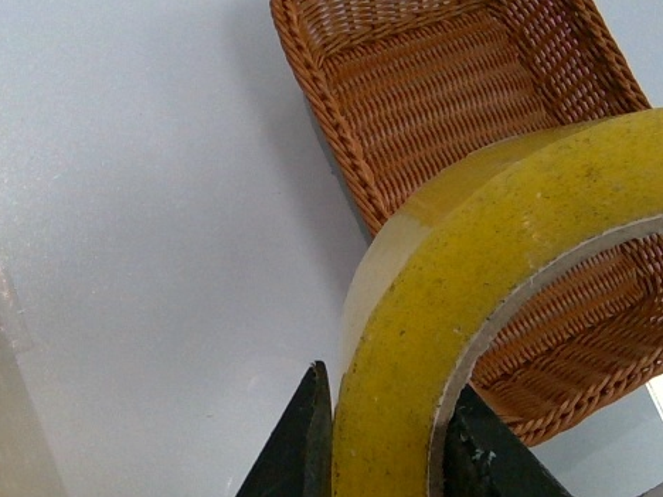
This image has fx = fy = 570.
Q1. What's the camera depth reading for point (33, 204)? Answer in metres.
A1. around 0.364 meters

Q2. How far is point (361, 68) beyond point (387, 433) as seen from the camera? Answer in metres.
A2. around 0.353 meters

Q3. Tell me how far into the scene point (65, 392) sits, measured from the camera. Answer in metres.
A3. around 0.333 meters

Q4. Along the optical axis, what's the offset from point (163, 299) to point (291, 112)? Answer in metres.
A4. around 0.063 meters

